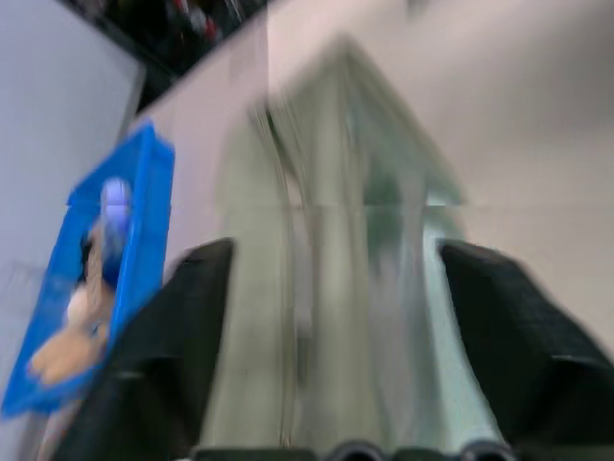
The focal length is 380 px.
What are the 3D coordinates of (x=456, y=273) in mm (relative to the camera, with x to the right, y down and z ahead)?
(37, 10, 93)

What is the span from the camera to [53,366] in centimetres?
44.1

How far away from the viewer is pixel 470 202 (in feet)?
0.866

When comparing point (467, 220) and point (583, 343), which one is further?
point (467, 220)

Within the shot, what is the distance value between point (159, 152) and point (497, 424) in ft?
1.933

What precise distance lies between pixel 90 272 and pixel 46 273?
53 mm

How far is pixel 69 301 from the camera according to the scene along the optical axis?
538 millimetres

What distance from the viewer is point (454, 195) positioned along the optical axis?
0.273 metres

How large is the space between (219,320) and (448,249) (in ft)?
0.197

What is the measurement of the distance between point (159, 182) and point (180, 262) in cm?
50.7

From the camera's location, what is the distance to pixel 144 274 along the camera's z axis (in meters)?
0.457

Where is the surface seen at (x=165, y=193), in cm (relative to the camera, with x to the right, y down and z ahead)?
(-20.5, -5.8, 54.9)

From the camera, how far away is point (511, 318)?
0.220ft

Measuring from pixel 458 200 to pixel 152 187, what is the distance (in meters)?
0.417

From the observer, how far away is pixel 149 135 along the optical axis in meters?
0.561

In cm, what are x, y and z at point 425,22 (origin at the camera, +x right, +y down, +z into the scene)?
(11.6, -20.7, 36.8)

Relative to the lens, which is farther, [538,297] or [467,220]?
[467,220]

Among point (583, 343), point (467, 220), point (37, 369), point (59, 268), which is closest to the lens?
point (583, 343)

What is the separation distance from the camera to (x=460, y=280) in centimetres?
9.0

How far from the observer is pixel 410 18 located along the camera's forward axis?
384 millimetres

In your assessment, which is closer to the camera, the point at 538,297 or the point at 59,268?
the point at 538,297

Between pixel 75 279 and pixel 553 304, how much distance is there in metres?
0.675

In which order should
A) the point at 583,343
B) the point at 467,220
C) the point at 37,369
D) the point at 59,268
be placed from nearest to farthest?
the point at 583,343, the point at 467,220, the point at 37,369, the point at 59,268
